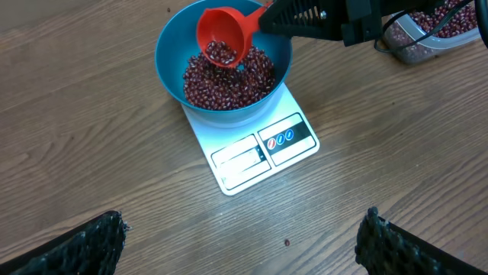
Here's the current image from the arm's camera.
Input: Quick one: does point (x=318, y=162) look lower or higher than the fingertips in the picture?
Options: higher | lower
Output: higher
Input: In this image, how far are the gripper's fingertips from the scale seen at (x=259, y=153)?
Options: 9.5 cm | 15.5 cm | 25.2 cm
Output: 25.2 cm
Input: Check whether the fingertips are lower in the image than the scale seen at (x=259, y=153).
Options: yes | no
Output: yes
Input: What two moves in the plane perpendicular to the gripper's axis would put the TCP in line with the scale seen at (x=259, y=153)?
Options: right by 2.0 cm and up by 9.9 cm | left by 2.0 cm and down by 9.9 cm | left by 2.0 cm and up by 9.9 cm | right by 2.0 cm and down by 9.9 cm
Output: right by 2.0 cm and down by 9.9 cm
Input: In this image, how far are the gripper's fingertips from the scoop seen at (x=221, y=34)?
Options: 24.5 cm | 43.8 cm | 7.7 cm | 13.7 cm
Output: 24.5 cm
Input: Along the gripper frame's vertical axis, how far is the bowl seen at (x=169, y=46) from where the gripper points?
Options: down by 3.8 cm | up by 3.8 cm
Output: up by 3.8 cm
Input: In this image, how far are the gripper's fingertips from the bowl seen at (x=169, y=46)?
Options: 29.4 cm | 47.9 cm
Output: 29.4 cm
